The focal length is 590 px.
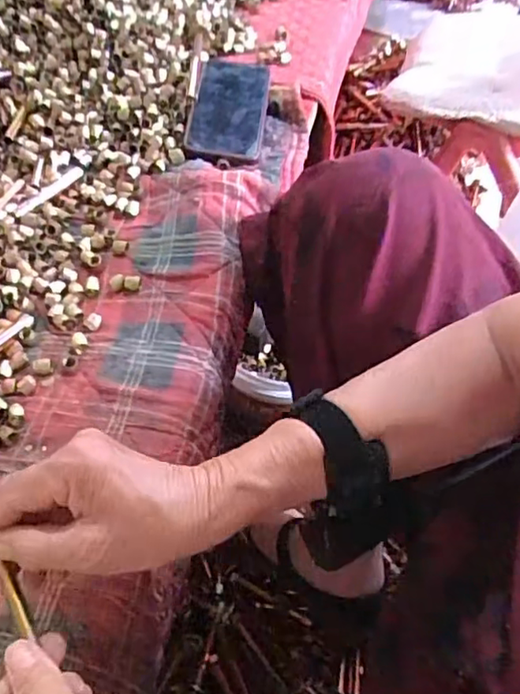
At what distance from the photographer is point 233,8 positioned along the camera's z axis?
75.9 cm

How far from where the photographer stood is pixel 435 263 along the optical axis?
0.421 meters

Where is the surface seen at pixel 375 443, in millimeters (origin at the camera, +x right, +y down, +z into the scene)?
(62, 54, 334)

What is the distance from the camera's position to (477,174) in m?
1.190

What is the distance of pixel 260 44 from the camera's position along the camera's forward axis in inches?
28.00

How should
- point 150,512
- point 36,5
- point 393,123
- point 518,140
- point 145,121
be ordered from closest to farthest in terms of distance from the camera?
point 150,512 < point 145,121 < point 36,5 < point 518,140 < point 393,123

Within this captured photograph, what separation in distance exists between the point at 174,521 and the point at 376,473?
0.118 metres

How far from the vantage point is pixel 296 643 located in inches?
25.37

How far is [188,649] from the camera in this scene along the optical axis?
631 mm

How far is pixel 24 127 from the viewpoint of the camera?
60.3cm

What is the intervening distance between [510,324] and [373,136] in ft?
2.719

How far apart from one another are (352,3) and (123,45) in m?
0.345

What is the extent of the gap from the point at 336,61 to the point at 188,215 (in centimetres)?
34.5

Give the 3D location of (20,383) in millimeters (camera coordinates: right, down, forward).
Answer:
(-183, 28, 432)

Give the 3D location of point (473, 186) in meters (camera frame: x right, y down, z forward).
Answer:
(0.391, -0.296, 1.187)

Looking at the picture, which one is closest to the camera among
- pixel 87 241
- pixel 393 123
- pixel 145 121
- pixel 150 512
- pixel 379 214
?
pixel 150 512

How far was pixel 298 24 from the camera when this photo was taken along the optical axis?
29.22 inches

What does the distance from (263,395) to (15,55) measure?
484mm

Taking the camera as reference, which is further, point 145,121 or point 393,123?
point 393,123

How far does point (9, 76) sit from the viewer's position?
64.4 cm

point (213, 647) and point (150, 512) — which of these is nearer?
point (150, 512)

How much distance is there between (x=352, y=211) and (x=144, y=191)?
227 millimetres

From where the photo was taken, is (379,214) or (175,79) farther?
(175,79)
